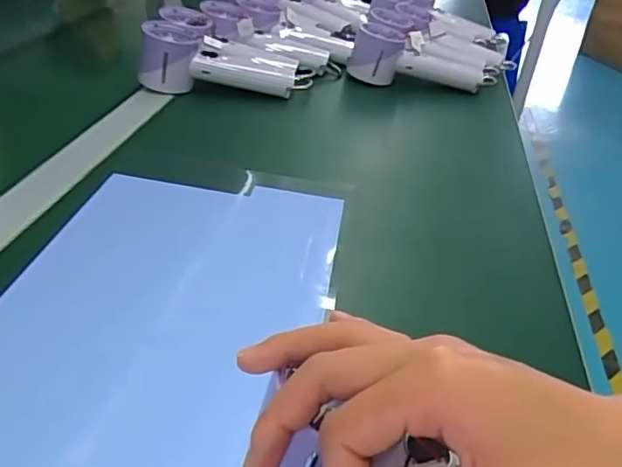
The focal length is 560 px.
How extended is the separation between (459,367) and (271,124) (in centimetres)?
45.8

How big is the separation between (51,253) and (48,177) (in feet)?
0.217

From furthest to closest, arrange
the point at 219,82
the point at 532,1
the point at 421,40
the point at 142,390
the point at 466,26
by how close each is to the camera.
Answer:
the point at 532,1, the point at 466,26, the point at 421,40, the point at 219,82, the point at 142,390

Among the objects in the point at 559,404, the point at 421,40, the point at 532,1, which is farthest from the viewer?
the point at 532,1

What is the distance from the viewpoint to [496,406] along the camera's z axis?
176mm

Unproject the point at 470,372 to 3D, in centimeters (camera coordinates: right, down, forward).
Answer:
(5.1, 4.5, 18.0)

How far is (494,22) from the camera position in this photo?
234.4cm

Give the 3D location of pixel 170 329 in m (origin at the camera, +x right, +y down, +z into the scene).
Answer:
(-0.120, 0.082, 0.480)

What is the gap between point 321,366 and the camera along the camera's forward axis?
215mm

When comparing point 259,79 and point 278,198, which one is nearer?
point 278,198

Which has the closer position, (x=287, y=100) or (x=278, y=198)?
(x=278, y=198)

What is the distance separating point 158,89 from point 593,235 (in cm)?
161.7

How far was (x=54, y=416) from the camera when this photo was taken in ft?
1.468

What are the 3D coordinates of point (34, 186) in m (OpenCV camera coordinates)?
(-0.234, -0.040, 0.475)

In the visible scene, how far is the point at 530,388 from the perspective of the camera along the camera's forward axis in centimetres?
18.1

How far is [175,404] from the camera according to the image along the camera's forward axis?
1.539 ft

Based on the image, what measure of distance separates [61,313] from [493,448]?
0.388m

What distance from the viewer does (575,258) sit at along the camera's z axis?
1710 millimetres

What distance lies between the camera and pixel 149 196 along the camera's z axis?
48.0 cm

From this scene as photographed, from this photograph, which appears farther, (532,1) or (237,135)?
(532,1)

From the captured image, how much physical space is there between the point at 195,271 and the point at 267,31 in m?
0.389

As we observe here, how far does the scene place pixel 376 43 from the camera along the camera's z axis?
0.696m

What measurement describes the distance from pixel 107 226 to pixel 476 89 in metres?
0.504
